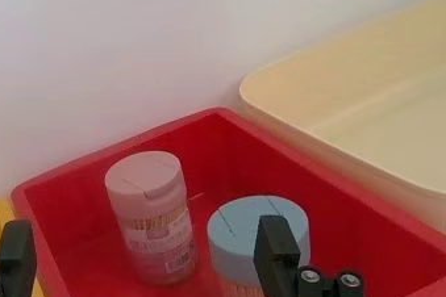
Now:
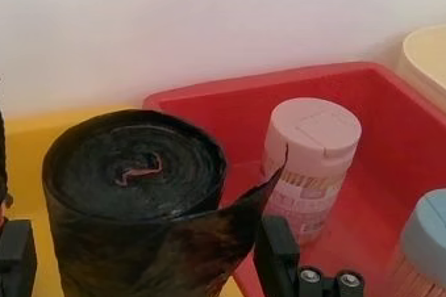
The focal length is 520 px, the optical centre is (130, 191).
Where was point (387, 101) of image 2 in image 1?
[230, 138]
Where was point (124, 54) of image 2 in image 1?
out of view
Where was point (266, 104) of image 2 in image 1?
hidden
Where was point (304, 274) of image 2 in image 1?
on the gripper
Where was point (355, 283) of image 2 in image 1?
on the gripper
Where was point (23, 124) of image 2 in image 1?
out of view
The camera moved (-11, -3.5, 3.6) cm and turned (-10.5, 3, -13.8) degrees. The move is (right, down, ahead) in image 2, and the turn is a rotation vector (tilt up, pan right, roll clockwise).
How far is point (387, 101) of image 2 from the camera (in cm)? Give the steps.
Same point in image 1: (230, 138)
Lens distortion: small
Without the rotation = (230, 138) rotated by (10.5, -3, 13.8) degrees = (226, 64)
Parallax in x = 226 - 387 = -161 px
Pixels from centre = 226 - 130 = 96 px
Depth = (focal length * move right - pixels from centre * move ahead) / parallax = (520 * (-11) - 96 * 3.6) / (-161) = (-5720 - 345.6) / (-161) = -6065.6 / (-161) = 37.7 cm
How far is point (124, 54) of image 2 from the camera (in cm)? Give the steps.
Same point in image 1: out of view, so can't triangulate
Depth by eye ≈ 33.4 cm
